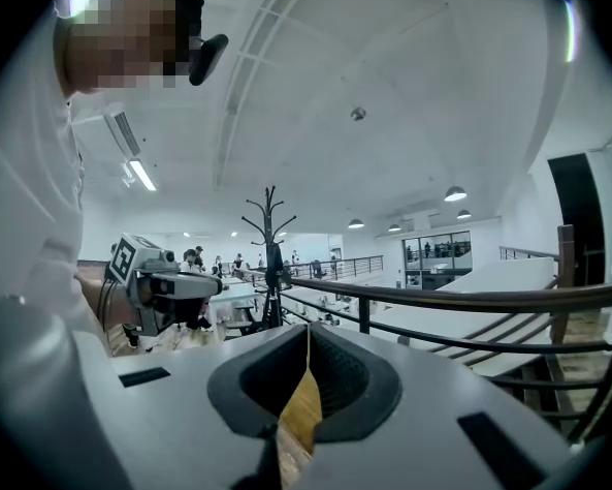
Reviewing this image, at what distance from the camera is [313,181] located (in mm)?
4581

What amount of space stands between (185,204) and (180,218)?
448 mm

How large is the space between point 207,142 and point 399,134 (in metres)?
3.883

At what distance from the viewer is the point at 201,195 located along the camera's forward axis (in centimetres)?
395.9

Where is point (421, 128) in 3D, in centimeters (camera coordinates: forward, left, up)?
(231.1, -232.8, 238.4)

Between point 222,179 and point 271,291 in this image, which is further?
point 222,179

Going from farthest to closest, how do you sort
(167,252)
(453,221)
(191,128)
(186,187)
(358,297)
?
1. (453,221)
2. (186,187)
3. (191,128)
4. (358,297)
5. (167,252)

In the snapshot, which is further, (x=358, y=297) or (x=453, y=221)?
(x=453, y=221)

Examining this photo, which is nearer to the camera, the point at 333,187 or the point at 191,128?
the point at 191,128

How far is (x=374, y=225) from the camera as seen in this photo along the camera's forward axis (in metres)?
6.297

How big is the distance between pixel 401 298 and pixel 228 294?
2.464 meters

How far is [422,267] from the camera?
611.4 cm

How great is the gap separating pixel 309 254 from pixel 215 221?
3.383 metres

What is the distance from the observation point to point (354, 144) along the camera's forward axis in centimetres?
306.8

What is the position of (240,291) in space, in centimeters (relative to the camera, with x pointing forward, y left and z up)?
(258.5, 115.0, -80.6)

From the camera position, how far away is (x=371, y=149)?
10.490 feet

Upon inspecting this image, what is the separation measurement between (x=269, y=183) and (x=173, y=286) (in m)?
4.780

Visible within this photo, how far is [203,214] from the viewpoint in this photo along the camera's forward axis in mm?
4105

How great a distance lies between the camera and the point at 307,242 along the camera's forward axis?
5734mm

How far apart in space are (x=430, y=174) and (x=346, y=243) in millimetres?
3780

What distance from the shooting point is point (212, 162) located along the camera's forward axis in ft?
9.812

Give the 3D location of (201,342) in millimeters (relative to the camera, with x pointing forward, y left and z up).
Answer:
(2009, 1697, -1567)

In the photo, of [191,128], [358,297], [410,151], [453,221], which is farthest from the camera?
[453,221]
